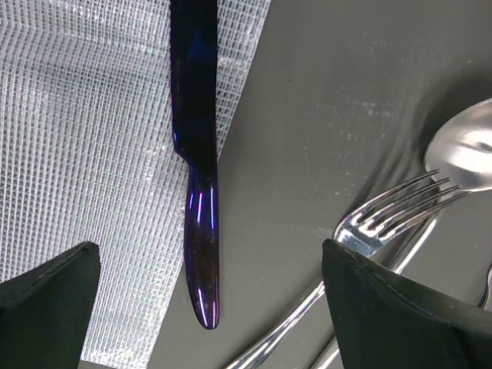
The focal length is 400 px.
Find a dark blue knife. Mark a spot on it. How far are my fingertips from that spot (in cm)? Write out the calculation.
Where the fingertips would meet: at (208, 250), depth ≈ 14.9 cm
Dark blue knife: at (193, 11), depth ≈ 15.1 cm
Forward = object depth - fingertip depth = 15.1 - 14.9 = 0.2 cm
Right of the fingertips ≈ -0.6 cm
Down from the fingertips ≈ -9.2 cm
Total distance = √(forward² + right² + down²) = √(0.2² + (-0.6)² + (-9.2)²) = 9.2 cm
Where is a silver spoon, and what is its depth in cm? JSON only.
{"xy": [476, 151], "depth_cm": 15.9}
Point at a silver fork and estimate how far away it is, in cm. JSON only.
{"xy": [397, 209], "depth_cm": 18.8}
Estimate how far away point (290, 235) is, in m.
0.196
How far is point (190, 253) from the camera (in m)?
0.196
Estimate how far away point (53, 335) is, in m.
0.107
